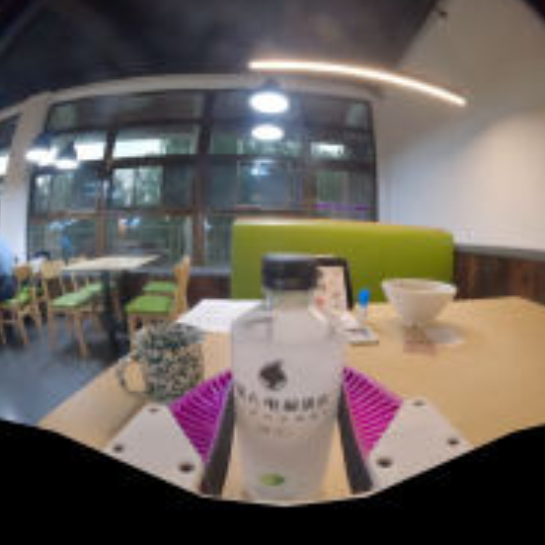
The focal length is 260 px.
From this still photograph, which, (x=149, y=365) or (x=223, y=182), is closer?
(x=149, y=365)

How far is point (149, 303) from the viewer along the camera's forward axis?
82.51 inches

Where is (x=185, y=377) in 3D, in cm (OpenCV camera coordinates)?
(-10.1, 12.0, 26.8)

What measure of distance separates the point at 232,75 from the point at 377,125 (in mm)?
2169

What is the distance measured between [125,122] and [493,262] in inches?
177.08

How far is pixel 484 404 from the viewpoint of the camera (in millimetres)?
219

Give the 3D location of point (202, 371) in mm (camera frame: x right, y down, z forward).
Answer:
(-88, 124, 300)

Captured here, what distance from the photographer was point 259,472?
0.386 feet

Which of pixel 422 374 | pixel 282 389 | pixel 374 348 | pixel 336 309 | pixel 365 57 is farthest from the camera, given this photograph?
pixel 365 57

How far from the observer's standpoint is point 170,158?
10.231ft

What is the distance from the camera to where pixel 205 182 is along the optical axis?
3215 mm

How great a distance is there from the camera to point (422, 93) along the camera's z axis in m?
1.707

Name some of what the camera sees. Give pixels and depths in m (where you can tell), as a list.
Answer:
- clear plastic water bottle (285, 386)
- wooden bench (502, 356)
- green sofa (383, 253): 1.379 m
- white bowl (419, 306): 0.529 m
- dark patterned cup (167, 362): 0.258 m

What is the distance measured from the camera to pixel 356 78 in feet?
8.707

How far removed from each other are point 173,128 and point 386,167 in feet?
9.688

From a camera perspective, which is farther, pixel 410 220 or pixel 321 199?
pixel 321 199

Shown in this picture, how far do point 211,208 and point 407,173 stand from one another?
2417 mm

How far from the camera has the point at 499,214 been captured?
1034 mm
